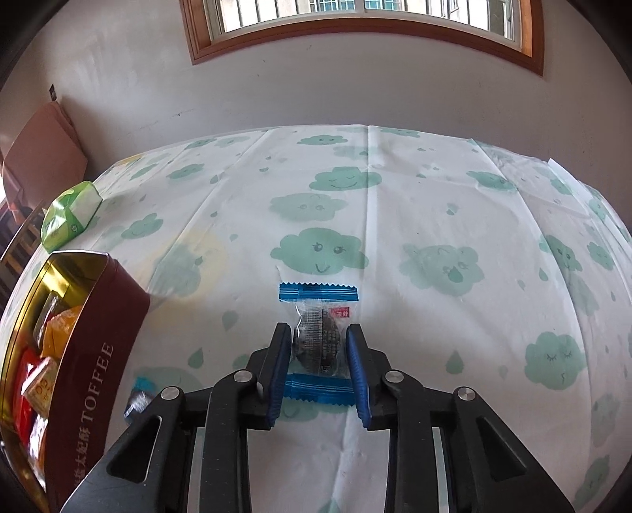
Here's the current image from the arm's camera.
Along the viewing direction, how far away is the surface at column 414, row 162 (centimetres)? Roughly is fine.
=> Looks like 25 cm.
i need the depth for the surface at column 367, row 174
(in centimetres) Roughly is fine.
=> 24 cm, roughly.
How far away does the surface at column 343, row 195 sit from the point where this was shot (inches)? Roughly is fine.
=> That's 8 in.
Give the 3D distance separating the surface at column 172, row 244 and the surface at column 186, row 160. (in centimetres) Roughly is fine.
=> Just about 22 cm.
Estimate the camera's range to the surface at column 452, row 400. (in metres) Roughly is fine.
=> It's roughly 0.06 m from the lens.
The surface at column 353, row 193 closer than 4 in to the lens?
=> nope
